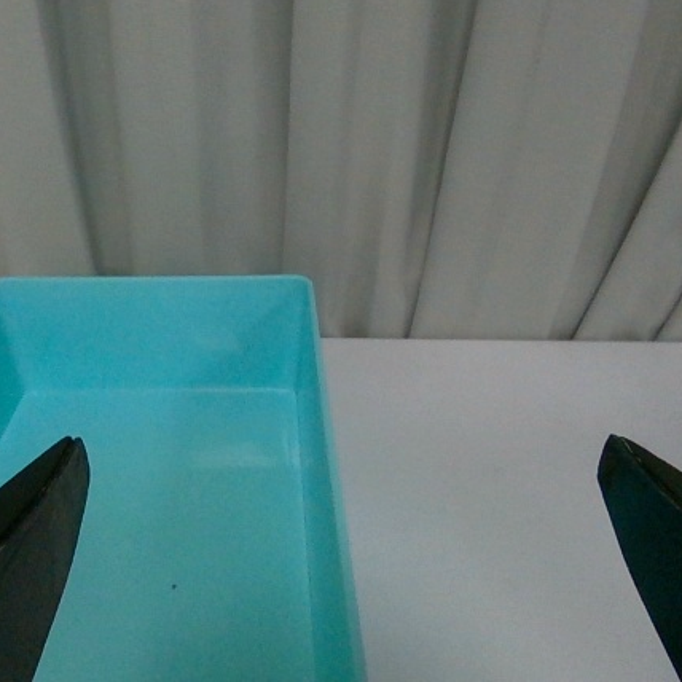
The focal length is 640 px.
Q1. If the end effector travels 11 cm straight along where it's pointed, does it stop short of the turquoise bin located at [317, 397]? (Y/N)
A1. Y

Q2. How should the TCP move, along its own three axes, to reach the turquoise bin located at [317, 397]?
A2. right: 1.5 cm; down: 15.9 cm; forward: 21.6 cm

